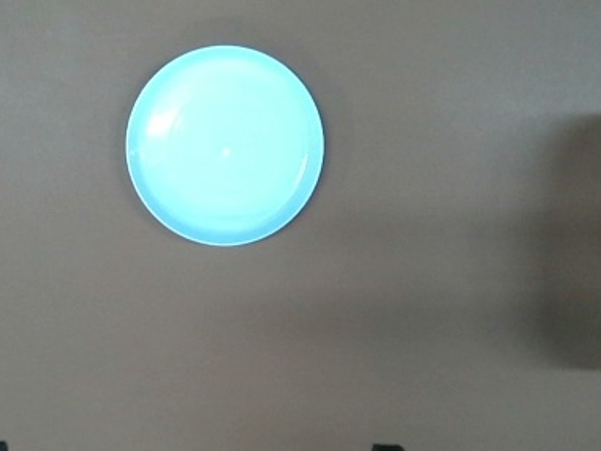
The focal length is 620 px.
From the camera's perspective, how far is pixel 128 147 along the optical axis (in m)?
0.564

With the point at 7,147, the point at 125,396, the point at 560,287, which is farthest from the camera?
the point at 560,287

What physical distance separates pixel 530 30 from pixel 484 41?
4.5 centimetres

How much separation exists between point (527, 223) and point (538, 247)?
2.7 centimetres

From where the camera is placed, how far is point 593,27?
623 millimetres

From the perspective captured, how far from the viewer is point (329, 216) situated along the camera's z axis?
2.004 feet

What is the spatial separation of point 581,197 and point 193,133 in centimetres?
38.6

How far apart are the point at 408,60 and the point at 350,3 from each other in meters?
0.077

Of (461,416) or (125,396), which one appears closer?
(125,396)

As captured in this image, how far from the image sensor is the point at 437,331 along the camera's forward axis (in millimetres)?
636

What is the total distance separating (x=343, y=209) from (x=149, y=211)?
0.190m

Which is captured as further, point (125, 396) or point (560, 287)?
point (560, 287)

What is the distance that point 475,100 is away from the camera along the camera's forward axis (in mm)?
616

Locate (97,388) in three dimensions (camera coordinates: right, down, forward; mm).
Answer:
(-207, 166, 599)

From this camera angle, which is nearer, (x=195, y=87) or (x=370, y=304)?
(x=195, y=87)

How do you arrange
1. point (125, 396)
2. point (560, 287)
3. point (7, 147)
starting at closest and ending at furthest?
point (7, 147) < point (125, 396) < point (560, 287)

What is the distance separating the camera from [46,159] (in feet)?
1.873

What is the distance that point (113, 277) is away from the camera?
1.936 ft

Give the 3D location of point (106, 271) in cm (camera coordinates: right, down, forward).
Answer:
(-19.2, 4.5, 58.9)

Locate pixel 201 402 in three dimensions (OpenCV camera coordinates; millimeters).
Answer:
(-101, 181, 614)

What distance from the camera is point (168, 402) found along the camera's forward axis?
24.00 inches

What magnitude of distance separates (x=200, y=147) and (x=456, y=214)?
260 mm

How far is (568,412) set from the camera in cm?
66.2
